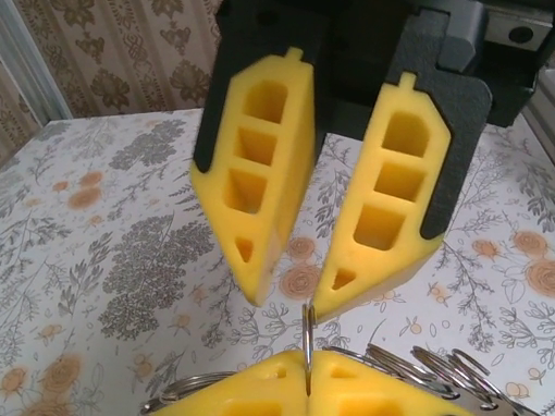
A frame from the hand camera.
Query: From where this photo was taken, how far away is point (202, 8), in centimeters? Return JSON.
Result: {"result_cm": 62.1}
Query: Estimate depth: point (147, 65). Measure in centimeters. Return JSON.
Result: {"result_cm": 69.1}
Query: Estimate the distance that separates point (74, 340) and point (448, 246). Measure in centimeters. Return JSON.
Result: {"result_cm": 33.0}
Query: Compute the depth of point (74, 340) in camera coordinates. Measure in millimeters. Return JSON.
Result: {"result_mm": 358}
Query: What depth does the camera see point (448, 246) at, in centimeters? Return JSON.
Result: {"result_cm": 36.8}
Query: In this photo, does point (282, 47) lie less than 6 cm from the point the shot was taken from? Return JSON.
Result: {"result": false}
